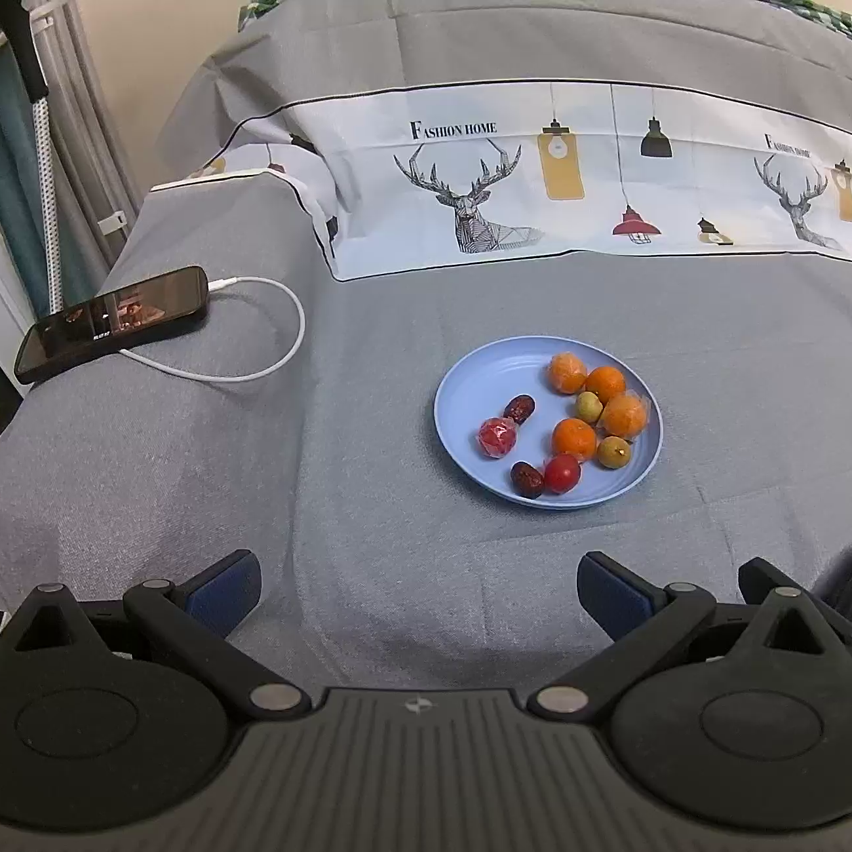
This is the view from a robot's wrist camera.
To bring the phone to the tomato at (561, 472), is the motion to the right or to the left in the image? right
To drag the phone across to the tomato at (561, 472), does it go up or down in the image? down
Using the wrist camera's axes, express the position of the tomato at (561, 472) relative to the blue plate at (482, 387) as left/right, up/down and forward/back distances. right by 0.051 meters / down by 0.074 meters / back by 0.089 meters
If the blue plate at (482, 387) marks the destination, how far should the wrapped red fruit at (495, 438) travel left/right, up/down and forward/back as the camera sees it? left by 0.003 meters / up by 0.048 meters / forward by 0.060 meters
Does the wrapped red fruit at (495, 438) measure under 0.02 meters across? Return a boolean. false
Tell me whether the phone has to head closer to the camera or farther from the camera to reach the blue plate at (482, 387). farther
